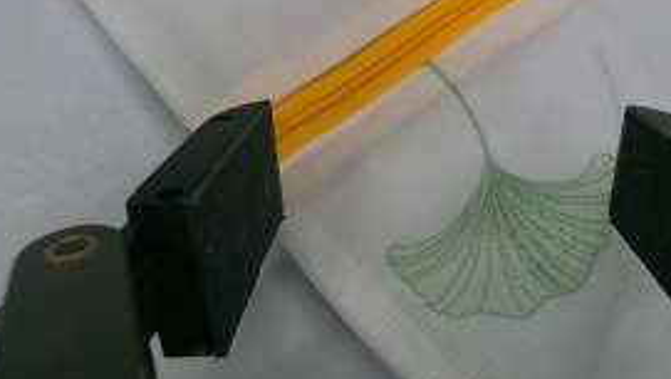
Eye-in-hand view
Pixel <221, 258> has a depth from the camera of 0.08 m.
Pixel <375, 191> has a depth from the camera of 0.12 m.
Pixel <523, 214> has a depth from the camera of 0.12 m.
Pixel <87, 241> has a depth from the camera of 0.08 m.
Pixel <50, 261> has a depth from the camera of 0.07 m.
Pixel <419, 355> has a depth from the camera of 0.11 m.
